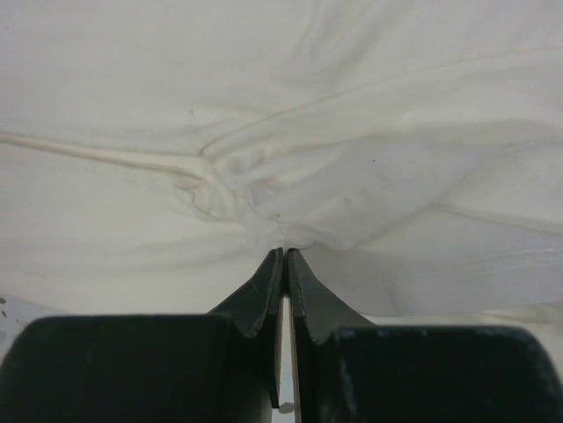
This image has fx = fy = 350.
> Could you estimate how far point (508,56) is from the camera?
Roughly 14.6 centimeters.
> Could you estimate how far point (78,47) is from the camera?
Roughly 20.7 centimeters.
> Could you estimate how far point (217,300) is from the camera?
Roughly 22.7 centimeters.
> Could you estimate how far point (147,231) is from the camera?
Roughly 22.7 centimeters.
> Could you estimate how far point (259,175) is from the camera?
Roughly 18.7 centimeters.
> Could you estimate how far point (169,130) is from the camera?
Roughly 20.4 centimeters.
